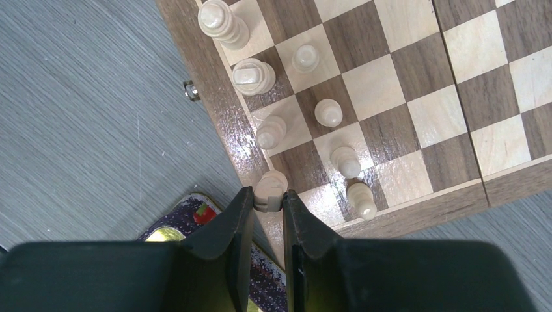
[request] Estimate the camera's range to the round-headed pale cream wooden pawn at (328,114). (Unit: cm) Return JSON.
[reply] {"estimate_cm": 15.9}
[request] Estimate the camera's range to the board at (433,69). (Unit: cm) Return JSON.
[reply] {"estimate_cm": 16.2}
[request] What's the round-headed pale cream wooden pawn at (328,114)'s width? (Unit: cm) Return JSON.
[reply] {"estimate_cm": 1.7}
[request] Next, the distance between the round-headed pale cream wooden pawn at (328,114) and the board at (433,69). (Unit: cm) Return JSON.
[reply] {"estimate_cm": 6.7}
